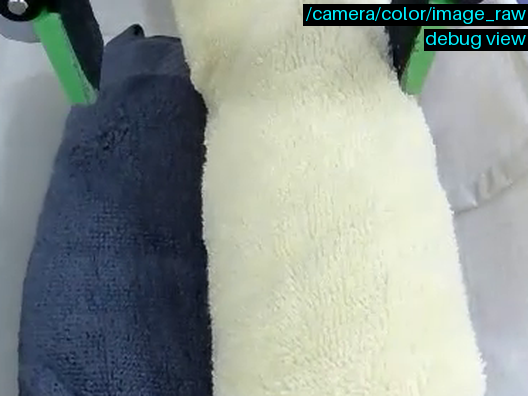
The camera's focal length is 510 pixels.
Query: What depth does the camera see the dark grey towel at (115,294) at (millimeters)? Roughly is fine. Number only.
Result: 141
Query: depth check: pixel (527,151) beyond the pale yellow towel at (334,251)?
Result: Yep
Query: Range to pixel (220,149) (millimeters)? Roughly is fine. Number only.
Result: 130
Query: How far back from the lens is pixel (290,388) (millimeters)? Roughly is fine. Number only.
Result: 104
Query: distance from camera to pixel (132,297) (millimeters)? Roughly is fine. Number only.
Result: 141
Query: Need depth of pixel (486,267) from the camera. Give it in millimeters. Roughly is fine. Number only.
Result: 182
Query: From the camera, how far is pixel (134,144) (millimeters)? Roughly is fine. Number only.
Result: 161
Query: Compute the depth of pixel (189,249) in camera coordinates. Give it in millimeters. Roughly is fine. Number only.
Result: 154
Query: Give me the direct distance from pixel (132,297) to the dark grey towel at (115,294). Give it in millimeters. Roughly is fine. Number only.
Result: 5
